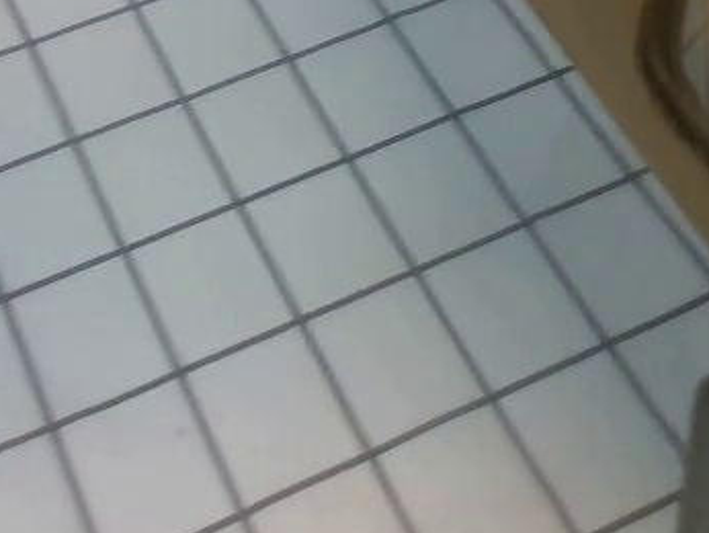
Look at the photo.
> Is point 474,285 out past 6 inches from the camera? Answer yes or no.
Yes
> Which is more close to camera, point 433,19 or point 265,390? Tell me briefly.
Point 265,390 sits closer.
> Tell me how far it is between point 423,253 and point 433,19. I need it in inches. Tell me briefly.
About 4.0 inches.
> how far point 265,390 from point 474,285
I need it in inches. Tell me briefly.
Approximately 2.9 inches.
